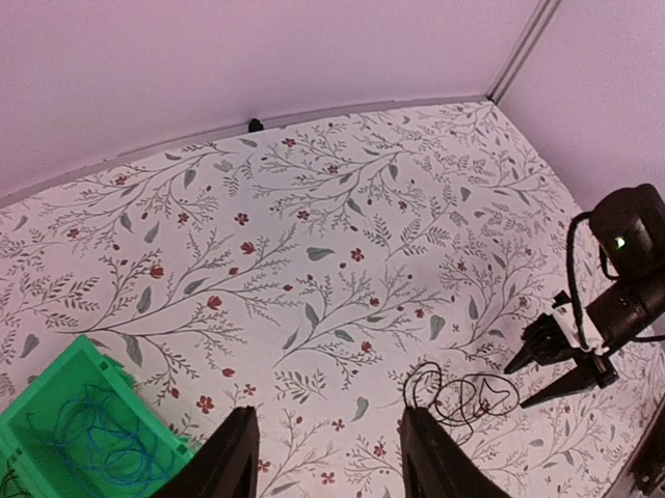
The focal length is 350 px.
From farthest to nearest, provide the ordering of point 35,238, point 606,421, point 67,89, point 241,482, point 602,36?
point 602,36, point 606,421, point 35,238, point 67,89, point 241,482

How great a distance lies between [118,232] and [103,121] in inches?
6.06

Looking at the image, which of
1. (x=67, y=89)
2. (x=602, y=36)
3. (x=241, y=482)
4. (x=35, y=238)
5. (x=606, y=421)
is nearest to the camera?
(x=241, y=482)

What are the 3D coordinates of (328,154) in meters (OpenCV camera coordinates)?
(0.000, -0.128, 0.492)

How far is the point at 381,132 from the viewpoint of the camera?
1.777ft

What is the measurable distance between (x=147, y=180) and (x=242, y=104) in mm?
176

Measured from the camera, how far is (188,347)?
0.323 meters

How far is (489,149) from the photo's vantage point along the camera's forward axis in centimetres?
59.0

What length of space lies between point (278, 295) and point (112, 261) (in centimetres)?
19.4

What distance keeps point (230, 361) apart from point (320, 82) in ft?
1.368

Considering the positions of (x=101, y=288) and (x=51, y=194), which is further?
(x=51, y=194)

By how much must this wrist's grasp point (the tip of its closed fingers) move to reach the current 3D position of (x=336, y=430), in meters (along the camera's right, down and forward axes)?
(0.006, 0.129, 0.219)

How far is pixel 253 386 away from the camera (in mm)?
318

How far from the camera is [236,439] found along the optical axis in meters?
0.076

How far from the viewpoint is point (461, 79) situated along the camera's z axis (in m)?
0.649

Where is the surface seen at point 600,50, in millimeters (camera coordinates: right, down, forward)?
(518, -372, 469)

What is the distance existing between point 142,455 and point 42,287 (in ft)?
0.718

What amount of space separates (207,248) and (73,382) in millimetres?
204

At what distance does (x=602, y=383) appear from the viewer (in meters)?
0.230

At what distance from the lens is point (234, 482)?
0.074 meters

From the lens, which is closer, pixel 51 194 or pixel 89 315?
pixel 89 315

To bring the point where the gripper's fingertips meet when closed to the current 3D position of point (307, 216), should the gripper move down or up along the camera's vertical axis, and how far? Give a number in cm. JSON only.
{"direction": "up", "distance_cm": 8.6}

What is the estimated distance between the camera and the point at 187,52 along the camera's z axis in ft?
1.189

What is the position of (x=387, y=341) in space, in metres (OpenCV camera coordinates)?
(0.062, 0.105, 0.369)

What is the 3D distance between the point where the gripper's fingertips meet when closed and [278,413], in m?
0.248

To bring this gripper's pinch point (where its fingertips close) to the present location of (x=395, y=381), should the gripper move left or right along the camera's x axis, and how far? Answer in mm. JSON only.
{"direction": "right", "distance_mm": 69}

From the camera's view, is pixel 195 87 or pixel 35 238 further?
pixel 195 87
